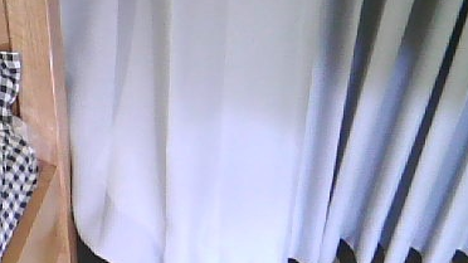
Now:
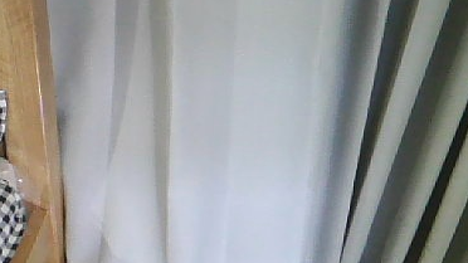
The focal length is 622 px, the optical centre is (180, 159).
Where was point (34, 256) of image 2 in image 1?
[44, 209]
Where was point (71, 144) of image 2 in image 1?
[77, 106]
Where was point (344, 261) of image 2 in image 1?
[329, 222]
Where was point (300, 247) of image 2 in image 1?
[287, 202]
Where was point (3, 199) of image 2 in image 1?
[18, 151]
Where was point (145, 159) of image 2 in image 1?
[145, 119]
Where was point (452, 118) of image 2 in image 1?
[426, 84]
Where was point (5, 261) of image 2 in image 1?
[21, 205]
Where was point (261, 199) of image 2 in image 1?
[251, 157]
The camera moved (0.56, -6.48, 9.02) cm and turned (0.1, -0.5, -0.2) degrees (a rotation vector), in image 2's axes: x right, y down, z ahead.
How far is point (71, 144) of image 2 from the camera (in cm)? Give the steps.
Same point in image 1: (77, 106)
Lens distortion: small
With the camera's turn undone = (77, 106) rotated by (-0.1, 0.5, 0.2) degrees = (83, 107)
Disparity in y = 107 - 144 = -37 px
Pixels from centre = 107 - 159 = -52 px
Depth = (focal length × move down - pixels from centre × move ahead) / disparity = (622 × (-6.48) - (-52) × 9.02) / (-37) = (-4030.56 - (-469.04)) / (-37) = -3561.52 / (-37) = 96.3 cm
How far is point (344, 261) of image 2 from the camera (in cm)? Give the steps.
Same point in image 1: (329, 222)
Lens distortion: small
With the camera's turn undone = (329, 222) rotated by (-0.1, 0.5, 0.2) degrees = (335, 224)
Disparity in y = 224 - 261 = -37 px
Pixels from centre = 224 - 159 = 65 px
Depth = (focal length × move down - pixels from centre × move ahead) / disparity = (622 × (-6.48) - 65 × 9.02) / (-37) = (-4030.56 - 586.3) / (-37) = -4616.86 / (-37) = 124.8 cm
